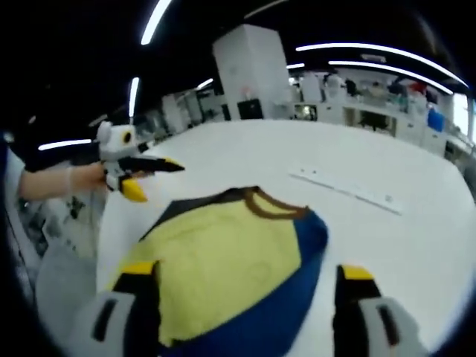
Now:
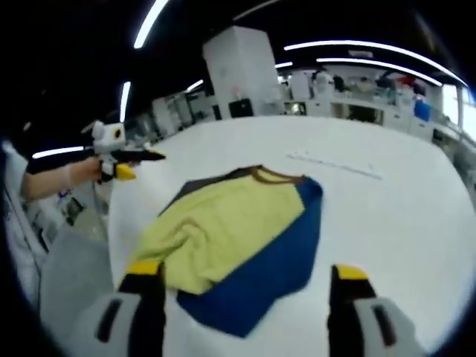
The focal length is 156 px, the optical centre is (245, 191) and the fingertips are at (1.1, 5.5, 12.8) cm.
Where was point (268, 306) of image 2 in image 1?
out of view
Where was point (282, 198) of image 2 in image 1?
[278, 240]
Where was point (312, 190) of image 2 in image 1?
[313, 235]
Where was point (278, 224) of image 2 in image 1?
[270, 277]
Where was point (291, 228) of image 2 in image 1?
[284, 286]
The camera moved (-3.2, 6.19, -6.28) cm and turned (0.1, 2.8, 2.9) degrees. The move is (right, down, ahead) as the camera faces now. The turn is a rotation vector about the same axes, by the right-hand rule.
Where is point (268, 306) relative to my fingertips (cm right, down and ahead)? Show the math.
Match in image 1: out of view, so can't triangulate
Depth by eye ≈ 14.5 cm
Right of the camera ≈ 2.8 cm
Down from the camera ≈ 13.5 cm
Offset = (right, down, depth) - fingertips = (2.8, 13.5, 14.5) - (1.1, 5.5, 12.8) = (1.7, 8.0, 1.7) cm
Would the fingertips close on that exact spot? no
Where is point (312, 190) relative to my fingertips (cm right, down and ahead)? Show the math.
Match in image 1: (313, 235)
Lens distortion: small
With the camera's turn undone = (313, 235) rotated by (-0.1, -2.8, -2.9) degrees = (306, 231)
Disparity in y = 231 - 190 = 41 px
Pixels from centre = 231 - 191 = 40 px
Depth = (focal length * move down - pixels from centre * move ahead) / disparity = (156 * 6.19 - 40 * (-6.28)) / 41 = (965.64 - (-251.2)) / 41 = 1216.84 / 41 = 29.7 cm
Right of the camera ≈ 13.6 cm
Down from the camera ≈ -0.2 cm
Offset = (right, down, depth) - fingertips = (13.6, -0.2, 29.7) - (1.1, 5.5, 12.8) = (12.5, -5.7, 16.9) cm
Would the fingertips close on that exact spot? no
